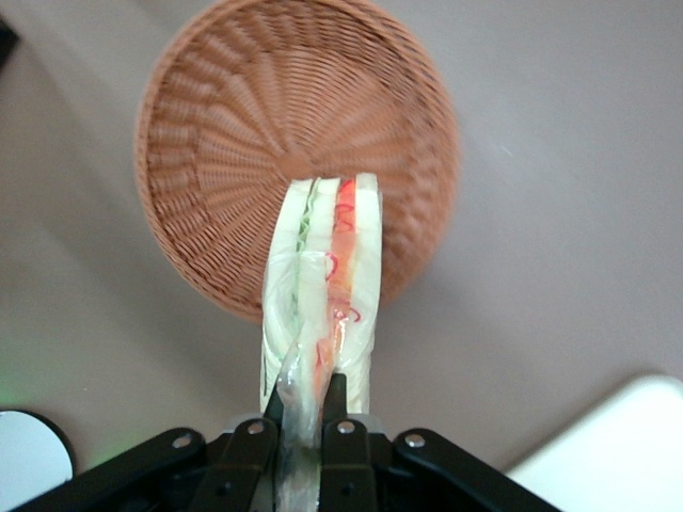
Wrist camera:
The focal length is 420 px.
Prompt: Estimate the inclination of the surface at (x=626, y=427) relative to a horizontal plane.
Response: 1°

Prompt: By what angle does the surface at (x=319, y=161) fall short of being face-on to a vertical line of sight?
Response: 7°

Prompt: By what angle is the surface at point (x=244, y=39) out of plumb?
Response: 29°

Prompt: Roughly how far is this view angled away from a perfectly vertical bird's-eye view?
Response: 15°

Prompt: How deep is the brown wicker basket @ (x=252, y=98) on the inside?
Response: 0.048 meters

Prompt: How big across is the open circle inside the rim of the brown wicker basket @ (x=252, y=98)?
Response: 0.279 meters

